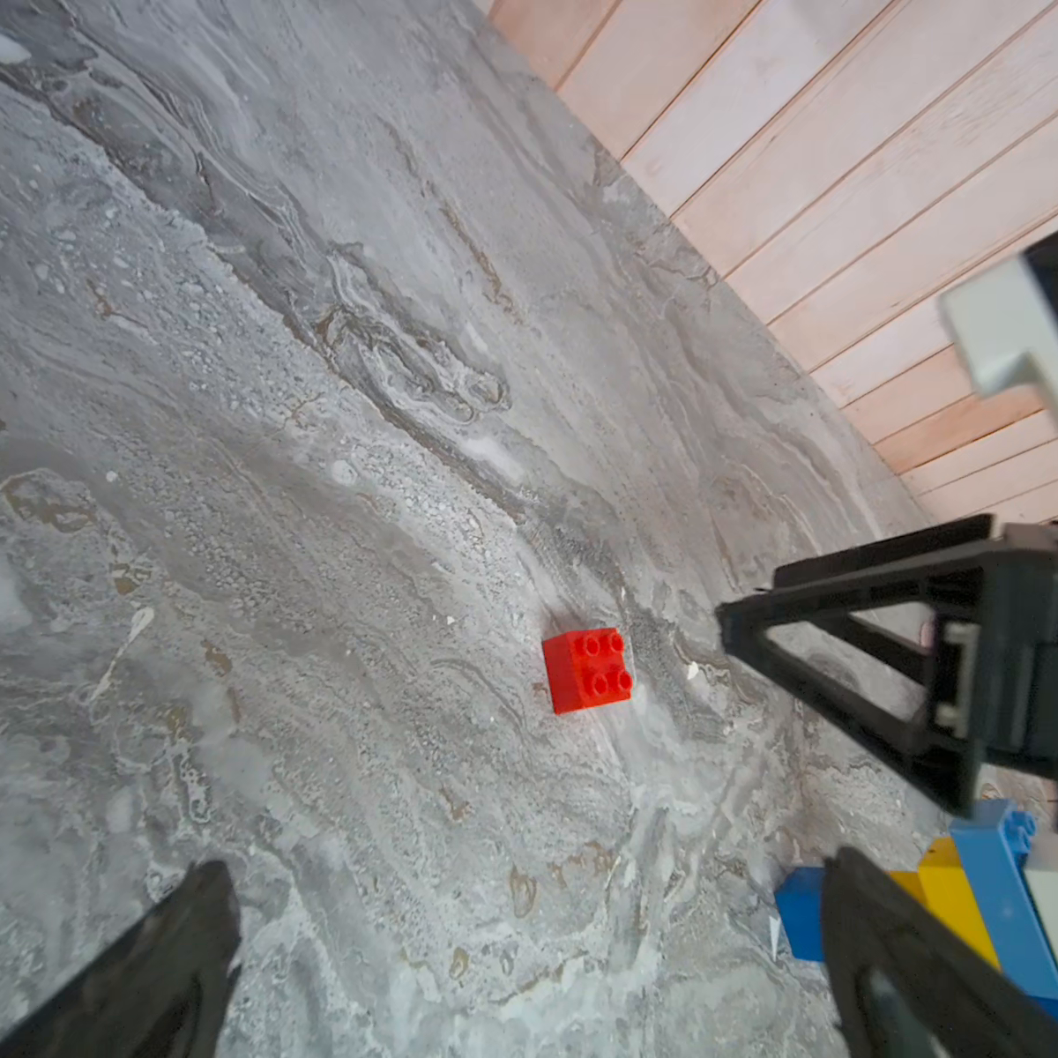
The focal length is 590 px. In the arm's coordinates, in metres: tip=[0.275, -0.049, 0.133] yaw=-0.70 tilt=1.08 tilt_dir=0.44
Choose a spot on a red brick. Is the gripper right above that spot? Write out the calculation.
Red brick: pixel (589, 670)
Going straight down, the gripper lands at: (287, 869)
Offset right in the picture ≈ 0.110 m
Offset up in the picture ≈ 0.072 m
Picture right, in the arm's axes = (cos(yaw), sin(yaw)) = (cos(-0.70), sin(-0.70)) = (0.765, -0.644)
Picture up, in the arm's axes = (-sin(yaw), cos(yaw)) = (0.644, 0.765)
Move = offset right × picture right + offset up × picture up = 0.110 × (0.765, -0.644) + 0.072 × (0.644, 0.765) = (0.131, -0.016) m
Goal = tip + move = (0.275, -0.049) + (0.131, -0.016) = (0.406, -0.065) m
Distance to move = √(0.131² + (-0.016)²) = 0.132 m
Lined up (within 0.02 m)? 0.132 ≥ 0.02, so no
